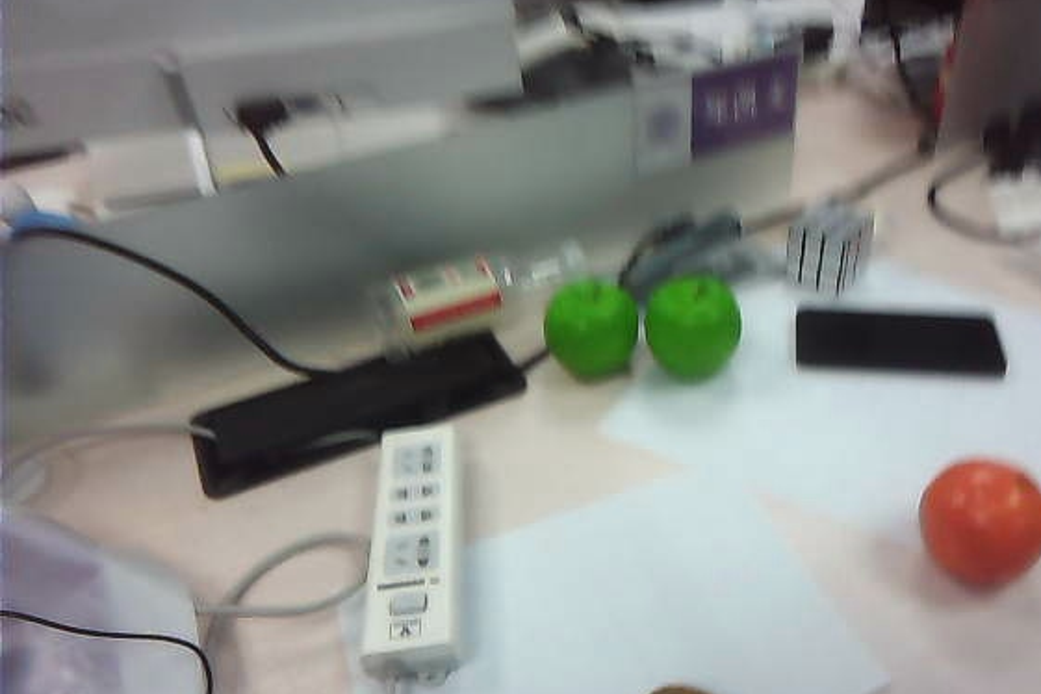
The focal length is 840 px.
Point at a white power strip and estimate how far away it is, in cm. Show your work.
Pixel: (414, 565)
Endpoints: (369, 551), (458, 552)
Span in the image = sqrt((458 - 369)^2 + (552 - 551)^2) = 89 px
Actual span ≈ 5.8 cm
Depth = focal length * actual span / span in the image = 840 * 5.8 / 89 = 54.7 cm
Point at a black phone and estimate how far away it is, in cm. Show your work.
Pixel: (839, 340)
Endpoints: (796, 338), (1001, 345)
Span in the image = sqrt((1001 - 796)^2 + (345 - 338)^2) = 205 px
Actual span ≈ 16.9 cm
Depth = focal length * actual span / span in the image = 840 * 16.9 / 205 = 69.2 cm
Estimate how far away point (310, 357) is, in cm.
76.7
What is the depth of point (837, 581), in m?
0.556
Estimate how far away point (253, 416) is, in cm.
69.3
